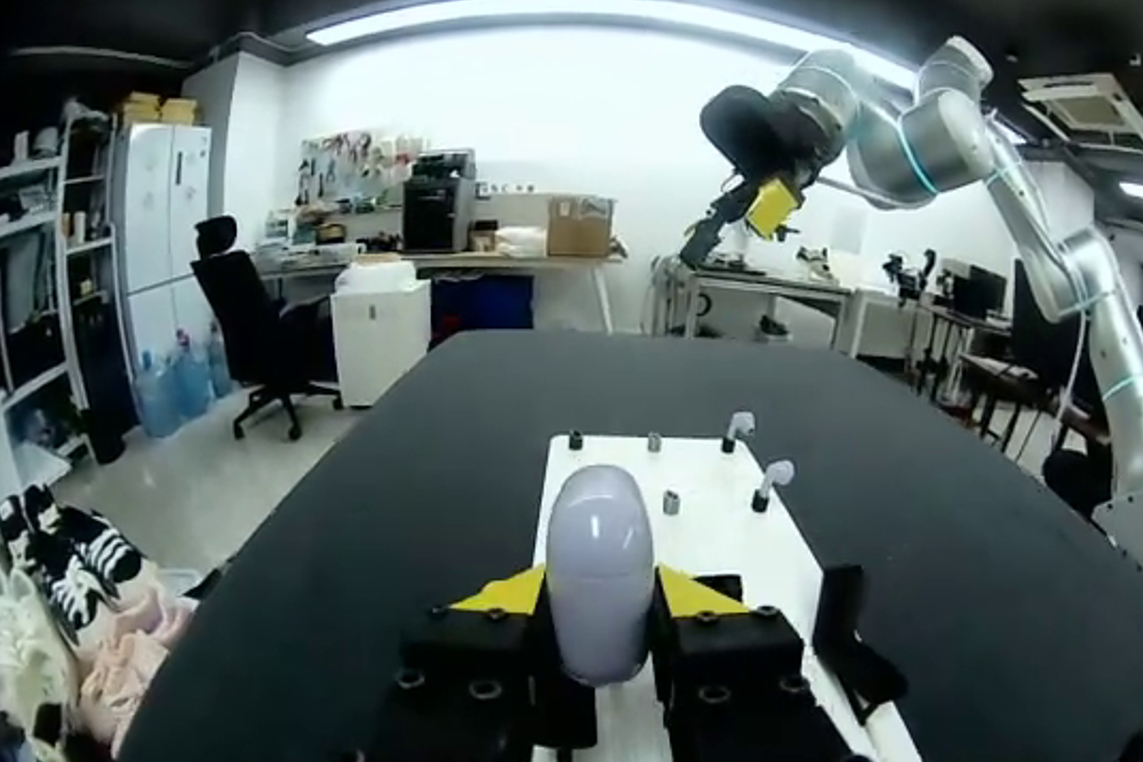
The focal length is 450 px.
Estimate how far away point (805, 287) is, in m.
2.221
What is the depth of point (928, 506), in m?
0.290
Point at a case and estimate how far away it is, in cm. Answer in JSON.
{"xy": [600, 568], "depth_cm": 8.8}
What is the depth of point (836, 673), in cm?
14.8
